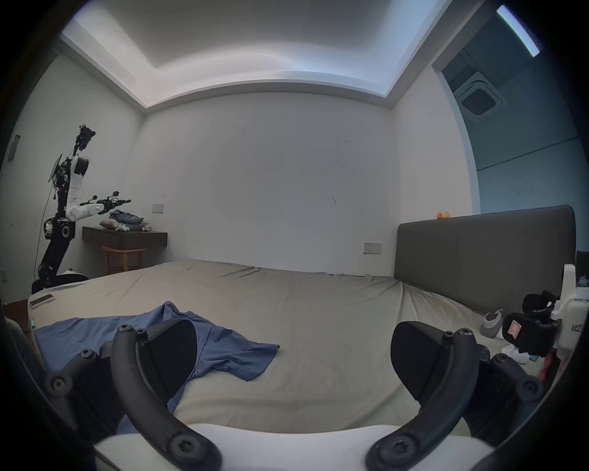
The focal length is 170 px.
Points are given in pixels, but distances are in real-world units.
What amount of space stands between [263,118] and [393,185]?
144.1cm

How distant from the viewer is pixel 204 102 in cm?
146.9

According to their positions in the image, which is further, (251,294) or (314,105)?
(314,105)

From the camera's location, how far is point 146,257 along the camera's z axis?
1.366 meters

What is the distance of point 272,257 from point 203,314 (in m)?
0.956

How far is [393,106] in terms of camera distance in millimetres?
1430

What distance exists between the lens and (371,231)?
4.847ft

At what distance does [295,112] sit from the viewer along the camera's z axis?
4.843 feet

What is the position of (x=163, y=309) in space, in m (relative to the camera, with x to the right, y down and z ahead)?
(-0.457, 0.254, 0.464)

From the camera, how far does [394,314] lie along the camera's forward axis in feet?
2.130

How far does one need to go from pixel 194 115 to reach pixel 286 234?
5.732 ft

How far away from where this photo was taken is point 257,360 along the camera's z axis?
0.361 m

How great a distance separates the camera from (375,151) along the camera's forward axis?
4.836ft

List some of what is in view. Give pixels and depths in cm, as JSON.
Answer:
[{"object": "blue shirt", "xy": [223, 347], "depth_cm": 38.6}]

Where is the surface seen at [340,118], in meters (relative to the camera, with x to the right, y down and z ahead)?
(0.465, -1.199, 1.477)

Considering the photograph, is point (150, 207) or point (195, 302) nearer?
point (195, 302)

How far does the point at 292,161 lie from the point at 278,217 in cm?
53.2

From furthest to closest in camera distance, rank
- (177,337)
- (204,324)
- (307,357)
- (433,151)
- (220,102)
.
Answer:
(220,102)
(433,151)
(204,324)
(307,357)
(177,337)
